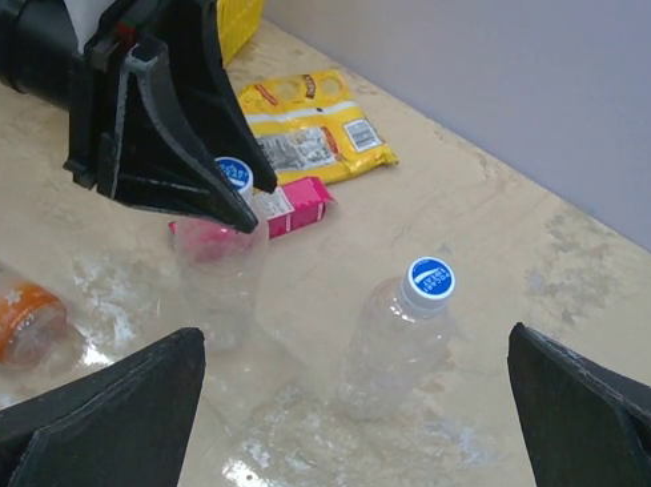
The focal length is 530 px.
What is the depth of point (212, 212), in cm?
29.8
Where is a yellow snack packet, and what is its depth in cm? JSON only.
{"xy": [312, 129], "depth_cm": 61.3}
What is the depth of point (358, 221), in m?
0.588
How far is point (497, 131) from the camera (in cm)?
66.6
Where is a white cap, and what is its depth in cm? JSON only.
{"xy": [430, 278], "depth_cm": 31.1}
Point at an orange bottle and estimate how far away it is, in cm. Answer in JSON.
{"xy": [0, 313], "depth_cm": 39.2}
